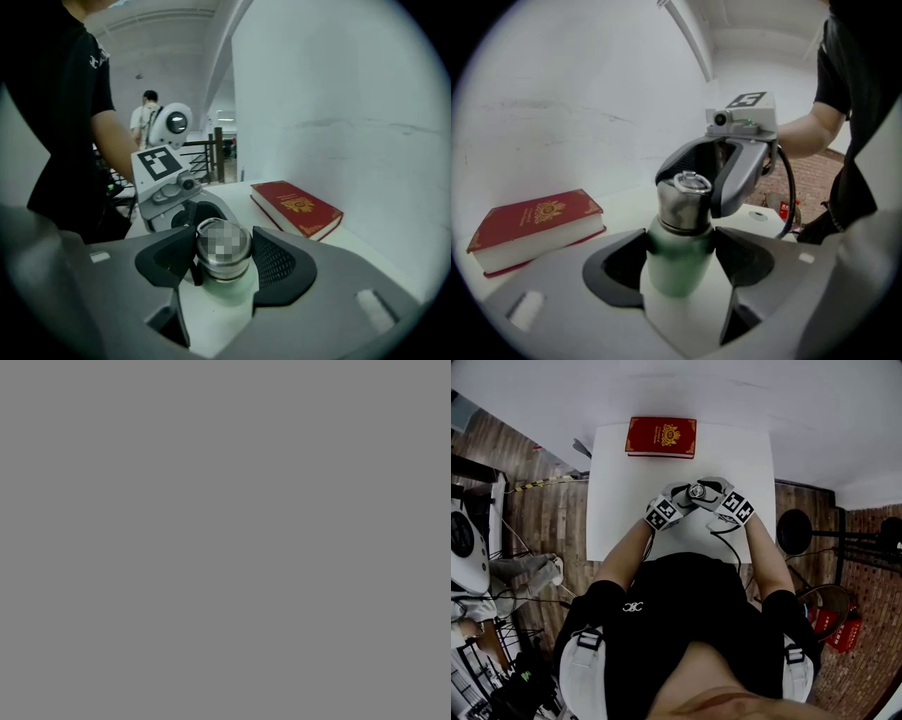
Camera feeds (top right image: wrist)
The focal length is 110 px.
Q1. Pick the nearer of point (659, 102) and the round steel lid at (683, 200).
A1. The round steel lid at (683, 200).

Q2. I want to know how far the round steel lid at (683, 200) is from point (768, 200).
A2. Approx. 170.8 cm.

Q3. How far does the camera sit from point (768, 200)?
A3. Approx. 121.2 cm.

Q4. Camera-to-point (639, 164) range?
A4. Approx. 48.7 cm.

